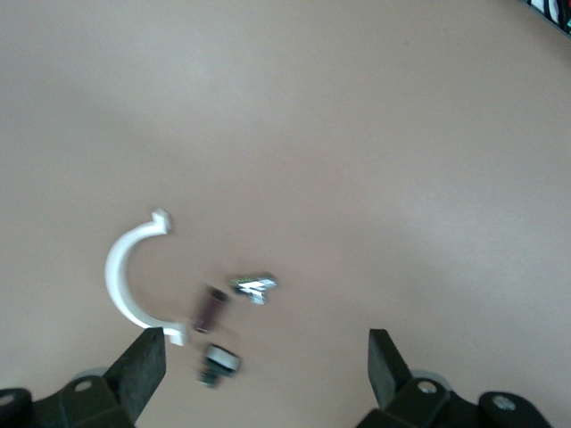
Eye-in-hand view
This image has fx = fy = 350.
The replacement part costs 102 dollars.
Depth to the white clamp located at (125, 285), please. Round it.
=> 20 inches
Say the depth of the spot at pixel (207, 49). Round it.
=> 18 inches
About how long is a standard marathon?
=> About 42.2 kilometres
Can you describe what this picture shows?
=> A plain beige surface holds a white C-shaped piece and three small objects, one shiny, one dark brownish and one grey and black, with two black gripper fingers at the bottom edge.
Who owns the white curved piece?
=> The photo can't tell us who owns it.
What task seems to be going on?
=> Possibly picking up small parts
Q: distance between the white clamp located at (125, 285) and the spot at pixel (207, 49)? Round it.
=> 14 inches
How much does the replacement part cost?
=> 102 dollars
